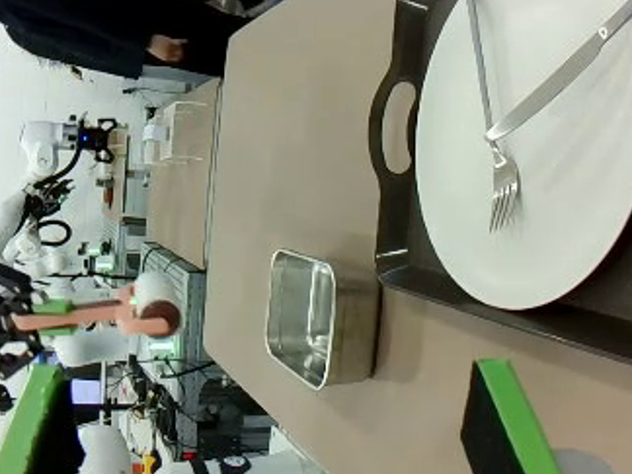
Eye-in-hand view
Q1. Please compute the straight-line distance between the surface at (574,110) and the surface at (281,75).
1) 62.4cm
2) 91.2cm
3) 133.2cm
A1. 1

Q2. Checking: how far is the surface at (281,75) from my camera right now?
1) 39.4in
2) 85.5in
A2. 1

